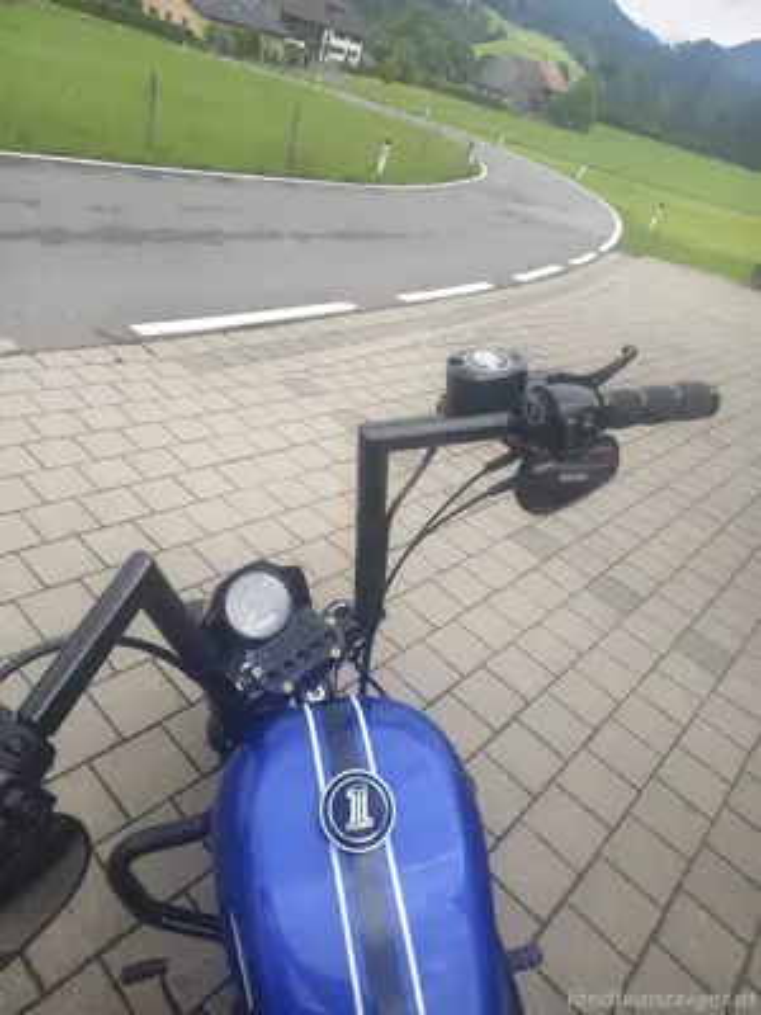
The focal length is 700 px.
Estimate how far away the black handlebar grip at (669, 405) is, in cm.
72.0
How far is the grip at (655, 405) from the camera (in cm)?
72.0
